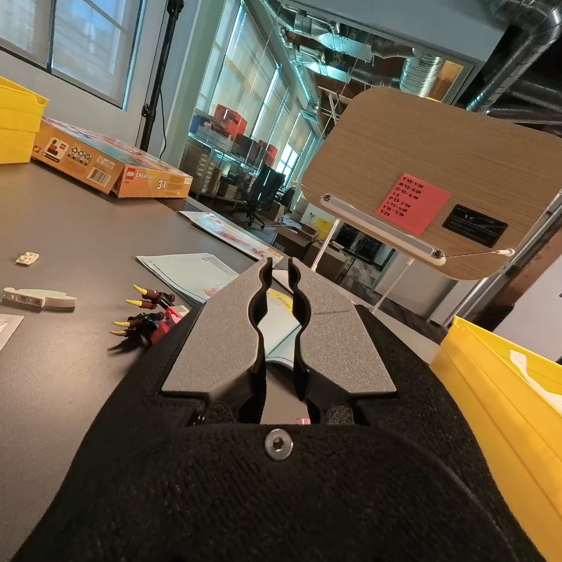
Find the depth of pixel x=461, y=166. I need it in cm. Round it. About 36cm
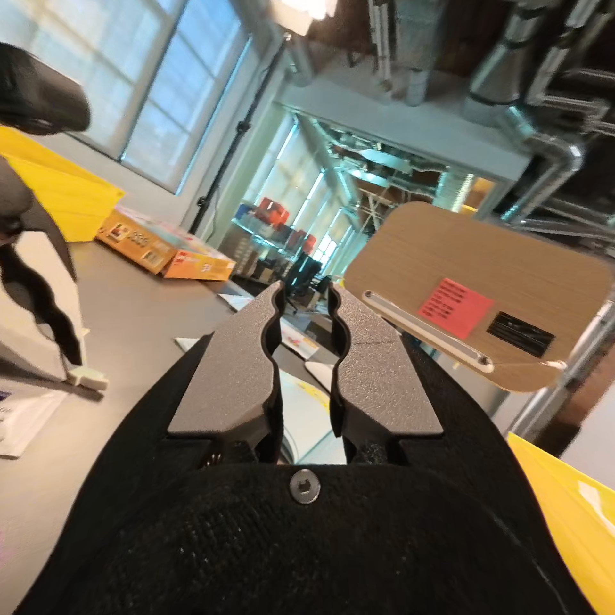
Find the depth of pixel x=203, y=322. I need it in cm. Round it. About 40cm
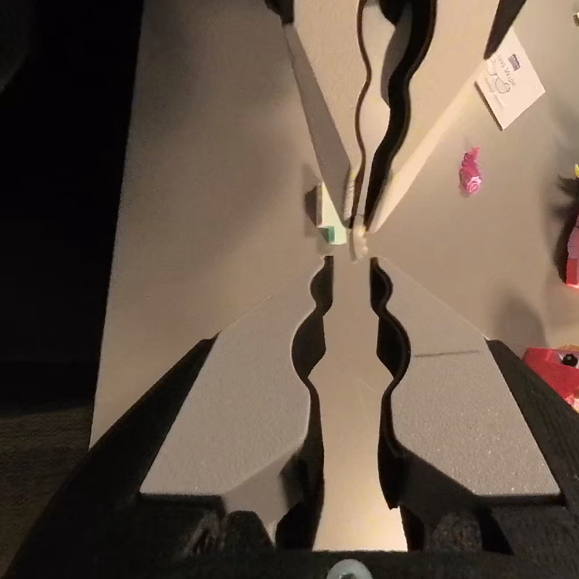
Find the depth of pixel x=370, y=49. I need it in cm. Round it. About 22cm
